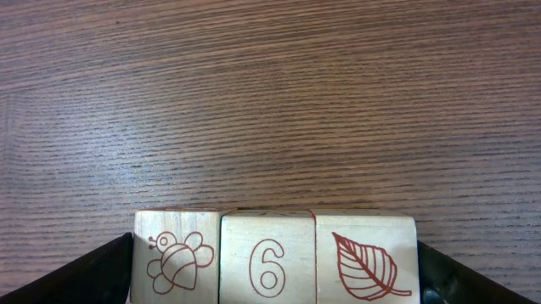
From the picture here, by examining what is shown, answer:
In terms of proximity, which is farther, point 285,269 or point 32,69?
point 32,69

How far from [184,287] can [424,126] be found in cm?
11.1

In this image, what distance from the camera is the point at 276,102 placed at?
125 mm

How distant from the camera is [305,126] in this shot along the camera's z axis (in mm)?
122

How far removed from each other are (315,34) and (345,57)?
0.018 m

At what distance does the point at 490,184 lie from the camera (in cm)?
11.3

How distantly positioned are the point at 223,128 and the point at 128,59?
0.199 feet

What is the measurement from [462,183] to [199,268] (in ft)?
0.354

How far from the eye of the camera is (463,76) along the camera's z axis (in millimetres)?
120

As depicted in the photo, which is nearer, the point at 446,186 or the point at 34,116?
the point at 446,186

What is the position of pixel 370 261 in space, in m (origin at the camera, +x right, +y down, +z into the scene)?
(0.029, 0.031, 0.079)

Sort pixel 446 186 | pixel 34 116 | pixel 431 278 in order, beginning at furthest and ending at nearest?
1. pixel 34 116
2. pixel 446 186
3. pixel 431 278

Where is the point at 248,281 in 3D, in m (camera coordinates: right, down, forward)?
(-0.006, 0.037, 0.079)

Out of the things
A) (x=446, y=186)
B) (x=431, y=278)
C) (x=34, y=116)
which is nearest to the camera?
(x=431, y=278)

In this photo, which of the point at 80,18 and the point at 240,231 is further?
the point at 80,18

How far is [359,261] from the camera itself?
0.079 metres

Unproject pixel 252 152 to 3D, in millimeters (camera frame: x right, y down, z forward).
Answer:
(-8, 0, 123)

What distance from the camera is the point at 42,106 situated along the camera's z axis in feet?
0.442

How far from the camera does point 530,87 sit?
0.383ft

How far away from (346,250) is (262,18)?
0.358 ft

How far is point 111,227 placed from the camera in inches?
4.85

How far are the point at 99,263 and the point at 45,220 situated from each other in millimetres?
77

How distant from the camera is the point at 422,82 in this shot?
121mm
